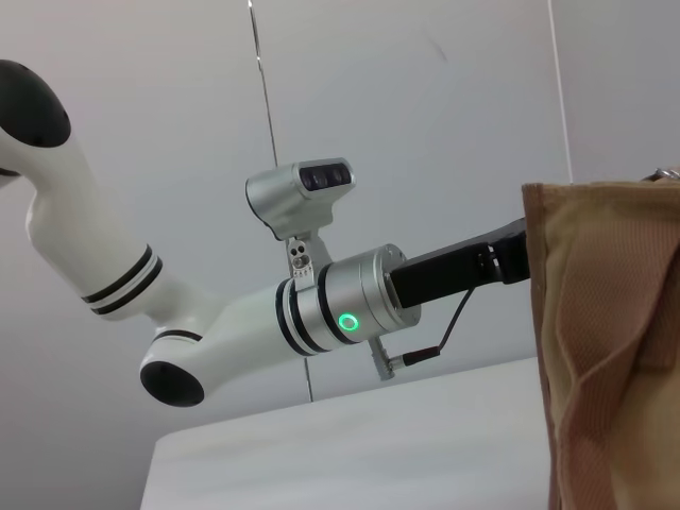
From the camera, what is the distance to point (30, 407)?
780 millimetres

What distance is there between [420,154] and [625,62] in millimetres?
277

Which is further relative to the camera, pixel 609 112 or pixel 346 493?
pixel 609 112

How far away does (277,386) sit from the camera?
0.839 m

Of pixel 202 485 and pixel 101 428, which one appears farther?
pixel 101 428

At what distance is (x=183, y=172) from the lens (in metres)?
0.803

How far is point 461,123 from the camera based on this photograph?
87.5 cm

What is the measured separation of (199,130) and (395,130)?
254 mm

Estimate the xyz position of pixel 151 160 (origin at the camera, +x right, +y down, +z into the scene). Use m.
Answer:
(-0.241, -0.118, 0.795)

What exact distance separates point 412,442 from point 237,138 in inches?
16.71

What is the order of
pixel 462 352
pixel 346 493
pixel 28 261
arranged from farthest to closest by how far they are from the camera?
1. pixel 462 352
2. pixel 28 261
3. pixel 346 493

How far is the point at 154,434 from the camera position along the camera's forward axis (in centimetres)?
81.2

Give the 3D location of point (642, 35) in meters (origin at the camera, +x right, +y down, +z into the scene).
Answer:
(0.359, -0.269, 0.791)

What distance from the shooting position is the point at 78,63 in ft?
2.532

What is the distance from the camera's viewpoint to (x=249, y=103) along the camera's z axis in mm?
815

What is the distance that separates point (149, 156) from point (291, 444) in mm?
387

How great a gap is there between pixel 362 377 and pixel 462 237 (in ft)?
0.772

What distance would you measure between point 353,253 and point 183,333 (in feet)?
1.269

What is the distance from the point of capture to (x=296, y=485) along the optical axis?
651mm

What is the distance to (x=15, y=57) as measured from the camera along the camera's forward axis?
0.758m

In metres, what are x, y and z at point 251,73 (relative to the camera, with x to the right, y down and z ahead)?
(-0.121, -0.230, 0.814)

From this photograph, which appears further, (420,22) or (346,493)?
(420,22)

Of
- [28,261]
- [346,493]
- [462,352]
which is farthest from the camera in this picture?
[462,352]
